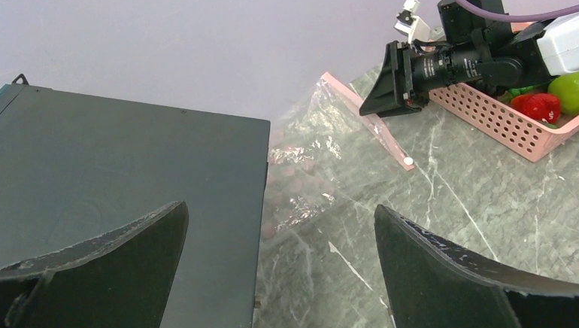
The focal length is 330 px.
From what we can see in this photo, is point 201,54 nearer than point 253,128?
No

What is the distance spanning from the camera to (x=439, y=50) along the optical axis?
476 mm

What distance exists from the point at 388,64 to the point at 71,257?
1.698 ft

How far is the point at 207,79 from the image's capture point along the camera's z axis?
1.805ft

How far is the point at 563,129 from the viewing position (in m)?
0.443

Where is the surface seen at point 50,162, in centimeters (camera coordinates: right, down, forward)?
(-22.0, -0.2, 29.8)

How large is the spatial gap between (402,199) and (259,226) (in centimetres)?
31.8

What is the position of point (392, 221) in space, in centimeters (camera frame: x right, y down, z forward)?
(3.9, 2.2, 12.1)

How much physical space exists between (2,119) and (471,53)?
54.8 centimetres

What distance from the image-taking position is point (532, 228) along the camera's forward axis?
45.2 cm

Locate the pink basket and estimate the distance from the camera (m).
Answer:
[502, 122], 0.515 m

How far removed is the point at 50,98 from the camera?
1.144 feet

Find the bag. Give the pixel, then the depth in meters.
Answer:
[314,148], 0.641 meters

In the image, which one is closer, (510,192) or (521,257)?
(521,257)

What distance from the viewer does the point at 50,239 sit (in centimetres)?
25.2

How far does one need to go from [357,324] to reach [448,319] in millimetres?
399

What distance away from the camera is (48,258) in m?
0.084

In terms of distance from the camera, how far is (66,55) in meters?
0.424

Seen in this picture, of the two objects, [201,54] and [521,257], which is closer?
[521,257]
